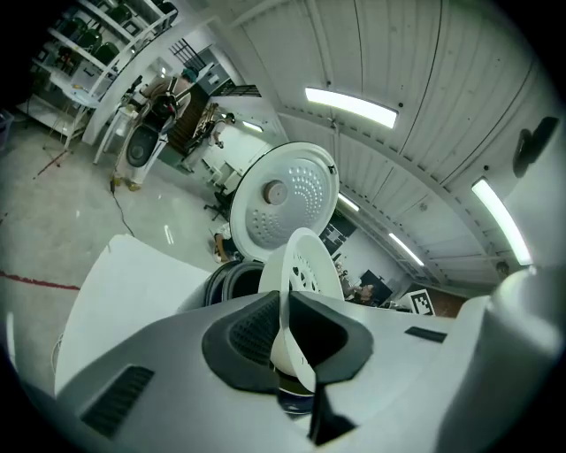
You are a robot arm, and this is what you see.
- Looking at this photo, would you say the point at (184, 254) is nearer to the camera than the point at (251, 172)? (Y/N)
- N.
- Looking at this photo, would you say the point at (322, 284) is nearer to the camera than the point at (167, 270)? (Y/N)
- Y.
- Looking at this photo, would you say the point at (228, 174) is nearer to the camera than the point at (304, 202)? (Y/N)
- N.
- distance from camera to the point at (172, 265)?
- 0.319 metres.
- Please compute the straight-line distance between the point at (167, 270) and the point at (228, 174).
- 4.031 metres.
